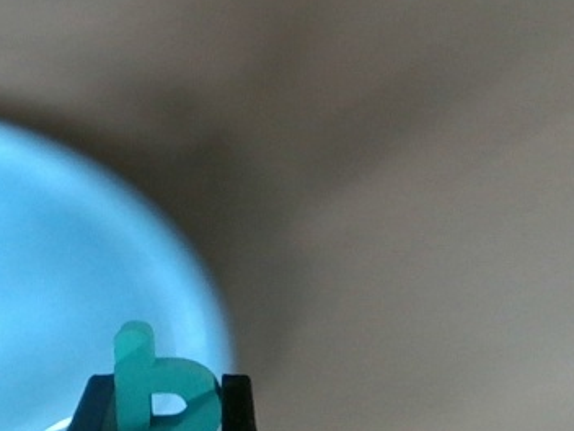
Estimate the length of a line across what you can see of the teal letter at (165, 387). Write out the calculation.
Real size: about 2.3 cm
Edges: (116, 387), (216, 387)
Apparent size = 216 - 116 = 100 px
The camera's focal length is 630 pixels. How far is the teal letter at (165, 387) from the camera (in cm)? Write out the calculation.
Depth = focal length * real size / apparent size = 630 * 2.3 / 100 = 14.5 cm
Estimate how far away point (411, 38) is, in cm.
19.2
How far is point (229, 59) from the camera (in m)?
0.190
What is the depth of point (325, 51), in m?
0.192
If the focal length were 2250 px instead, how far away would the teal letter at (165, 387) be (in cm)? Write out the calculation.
Depth = focal length * real size / apparent size = 2250 * 2.3 / 100 = 51.8 cm
